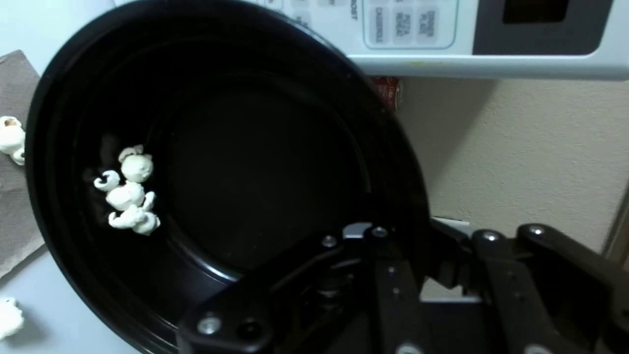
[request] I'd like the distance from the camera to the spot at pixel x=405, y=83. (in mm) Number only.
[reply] 644
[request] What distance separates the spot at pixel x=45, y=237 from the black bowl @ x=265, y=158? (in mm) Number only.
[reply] 113
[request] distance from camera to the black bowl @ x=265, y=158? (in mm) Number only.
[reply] 185
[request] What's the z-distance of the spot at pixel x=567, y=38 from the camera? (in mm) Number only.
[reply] 153
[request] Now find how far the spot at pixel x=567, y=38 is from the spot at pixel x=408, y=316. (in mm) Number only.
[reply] 144
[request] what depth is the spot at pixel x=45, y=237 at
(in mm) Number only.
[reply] 175
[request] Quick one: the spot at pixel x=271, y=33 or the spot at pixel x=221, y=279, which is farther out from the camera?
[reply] spot at pixel x=221, y=279
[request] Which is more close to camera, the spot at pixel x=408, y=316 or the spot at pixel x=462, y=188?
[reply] spot at pixel x=408, y=316
